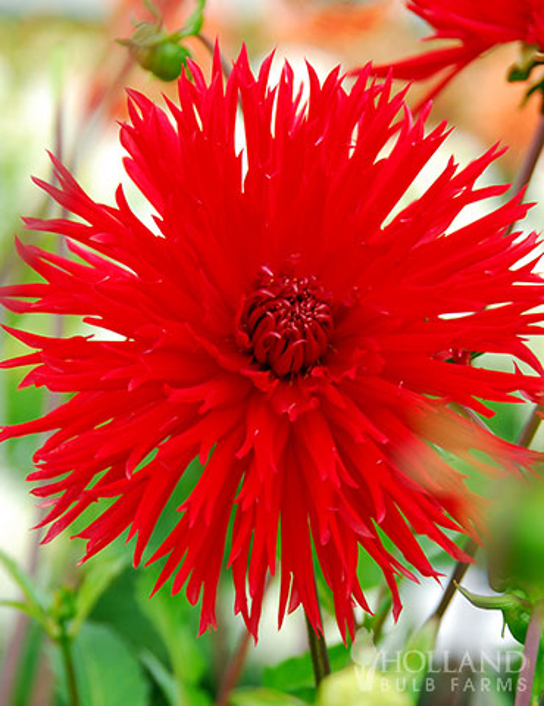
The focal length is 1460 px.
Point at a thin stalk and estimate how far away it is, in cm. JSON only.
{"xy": [453, 583], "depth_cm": 40.4}
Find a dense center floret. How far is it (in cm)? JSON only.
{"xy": [287, 322], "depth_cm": 44.0}
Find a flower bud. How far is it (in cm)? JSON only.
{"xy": [163, 59], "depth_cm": 46.3}
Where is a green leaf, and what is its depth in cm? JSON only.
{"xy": [302, 669], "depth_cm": 47.3}
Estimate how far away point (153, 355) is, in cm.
40.0
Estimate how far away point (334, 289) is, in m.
0.447
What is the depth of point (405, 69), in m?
0.473
